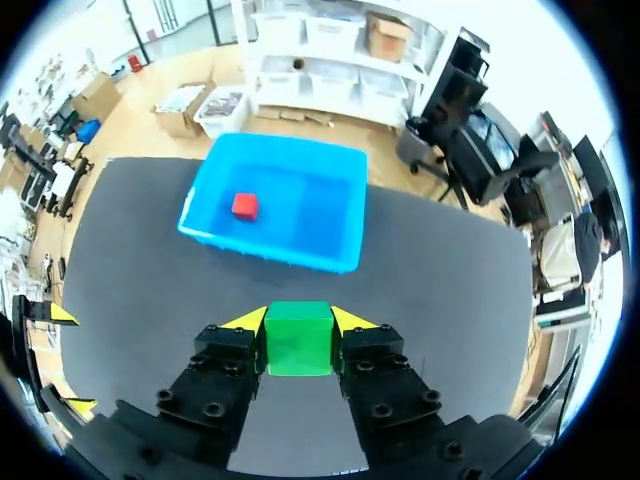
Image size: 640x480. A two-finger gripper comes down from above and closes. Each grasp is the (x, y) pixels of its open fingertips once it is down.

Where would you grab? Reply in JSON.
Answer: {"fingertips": [[224, 212], [273, 214]]}

